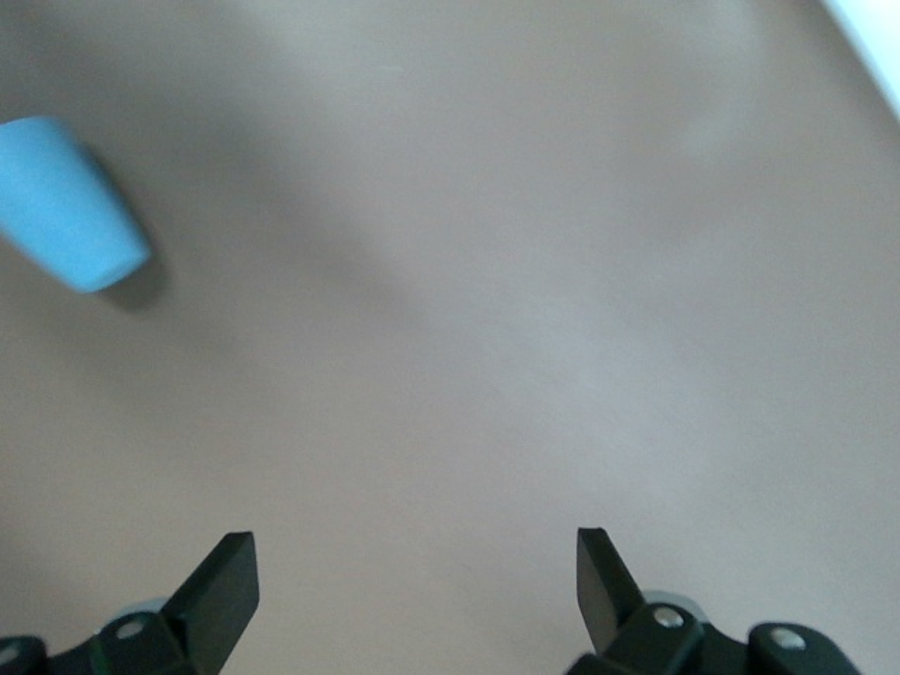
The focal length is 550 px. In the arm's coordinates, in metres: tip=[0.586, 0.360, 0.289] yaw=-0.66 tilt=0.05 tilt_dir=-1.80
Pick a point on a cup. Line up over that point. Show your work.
Cup: pixel (63, 204)
Where the gripper would land: (429, 355)
Offset right in the picture ≈ -0.238 m
Offset up in the picture ≈ 0.118 m
Picture right, in the arm's axes = (cos(yaw), sin(yaw)) = (cos(-0.66), sin(-0.66)) = (0.790, -0.613)
Picture up, in the arm's axes = (-sin(yaw), cos(yaw)) = (0.613, 0.790)
Move = offset right * picture right + offset up * picture up = -0.238 * (0.790, -0.613) + 0.118 * (0.613, 0.790) = (-0.116, 0.239) m
Target = tip + move = (0.586, 0.360) + (-0.116, 0.239) = (0.470, 0.599) m
Distance to move = sqrt((-0.116)^2 + 0.239^2) = 0.266 m
Lined up to begin with (within 0.02 m)? 0.266 >= 0.02, so no
